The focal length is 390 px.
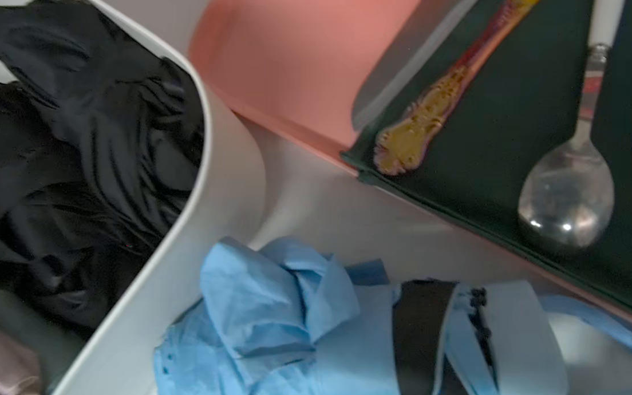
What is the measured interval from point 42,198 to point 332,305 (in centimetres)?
15.1

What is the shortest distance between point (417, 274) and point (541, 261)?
57 mm

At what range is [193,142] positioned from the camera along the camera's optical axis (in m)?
0.18

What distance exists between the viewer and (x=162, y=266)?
0.16 meters

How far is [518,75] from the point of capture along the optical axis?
0.20 meters

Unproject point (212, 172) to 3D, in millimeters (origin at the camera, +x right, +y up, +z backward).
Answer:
(-40, 9, -156)

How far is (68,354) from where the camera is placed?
0.602 feet

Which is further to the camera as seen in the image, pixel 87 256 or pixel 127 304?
pixel 87 256

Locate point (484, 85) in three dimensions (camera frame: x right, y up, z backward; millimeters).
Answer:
(89, 54, -199)

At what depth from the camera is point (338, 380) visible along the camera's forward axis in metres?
0.14

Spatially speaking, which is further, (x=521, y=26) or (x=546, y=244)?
(x=521, y=26)

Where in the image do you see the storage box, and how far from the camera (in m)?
(230, 174), 0.171 m

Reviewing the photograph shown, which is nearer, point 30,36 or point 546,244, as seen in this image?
point 546,244

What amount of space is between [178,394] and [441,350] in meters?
0.11

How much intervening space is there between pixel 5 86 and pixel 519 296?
0.30 m

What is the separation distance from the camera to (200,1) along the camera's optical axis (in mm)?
280

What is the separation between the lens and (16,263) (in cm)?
18.7

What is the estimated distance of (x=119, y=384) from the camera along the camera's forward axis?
0.602ft
